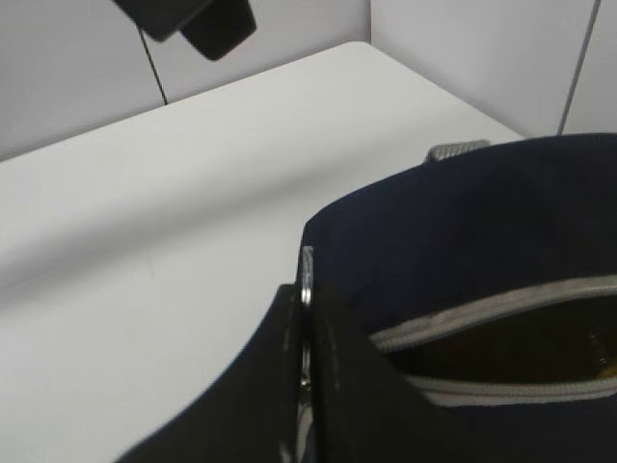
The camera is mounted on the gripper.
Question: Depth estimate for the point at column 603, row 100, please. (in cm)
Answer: roughly 45 centimetres

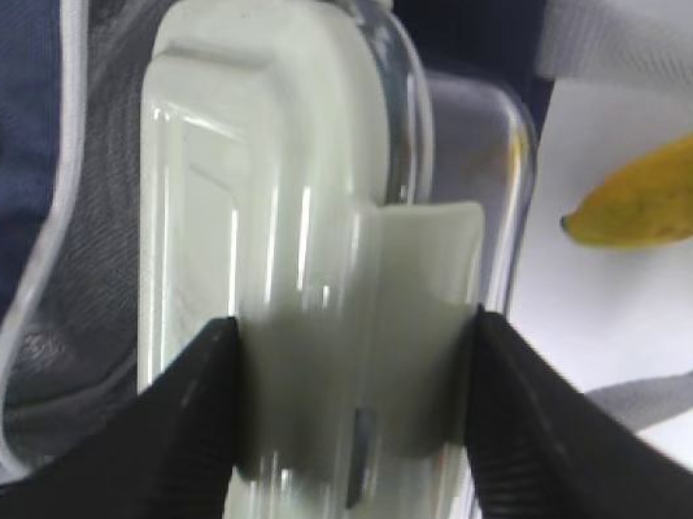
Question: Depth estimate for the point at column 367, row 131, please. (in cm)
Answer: roughly 9 centimetres

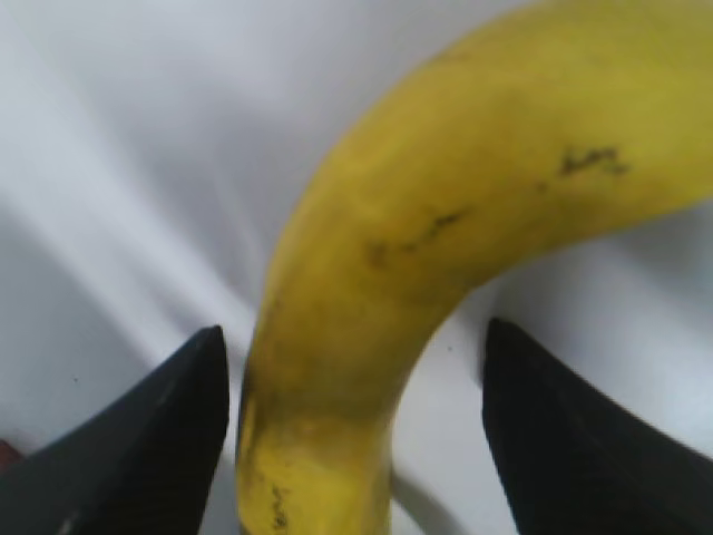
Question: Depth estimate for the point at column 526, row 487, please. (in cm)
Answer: roughly 10 centimetres

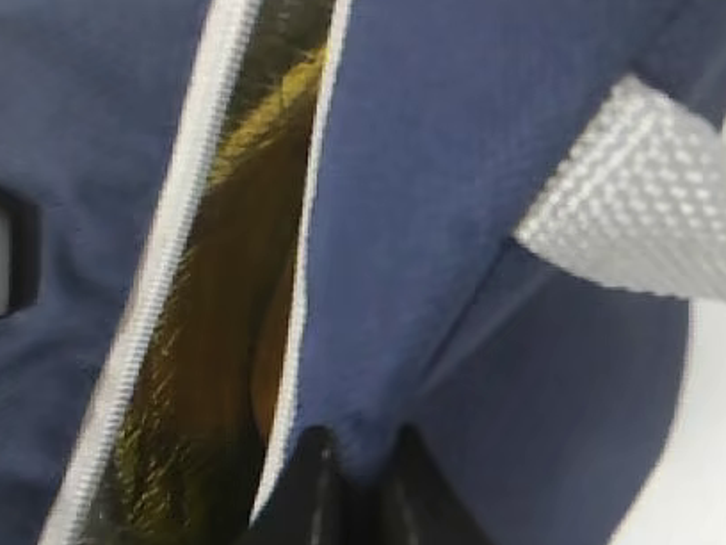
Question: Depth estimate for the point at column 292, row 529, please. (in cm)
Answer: roughly 9 centimetres

